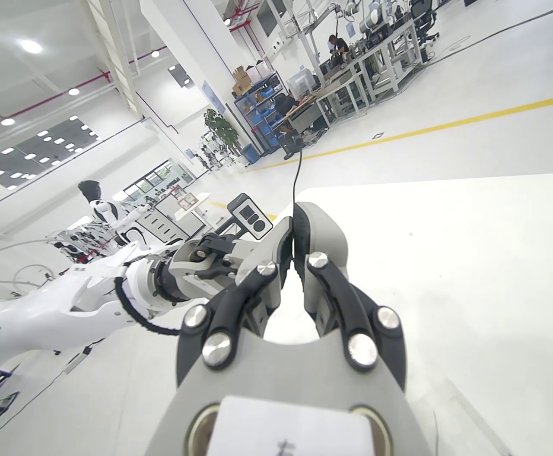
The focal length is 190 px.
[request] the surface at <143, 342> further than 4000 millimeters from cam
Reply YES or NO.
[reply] NO.
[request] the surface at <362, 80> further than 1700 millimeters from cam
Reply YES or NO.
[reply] YES.
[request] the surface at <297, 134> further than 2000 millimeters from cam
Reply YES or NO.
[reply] YES.
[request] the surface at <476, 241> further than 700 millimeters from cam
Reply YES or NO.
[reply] NO.
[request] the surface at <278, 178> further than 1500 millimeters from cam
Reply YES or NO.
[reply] YES.
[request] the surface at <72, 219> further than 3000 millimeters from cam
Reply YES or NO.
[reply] YES.
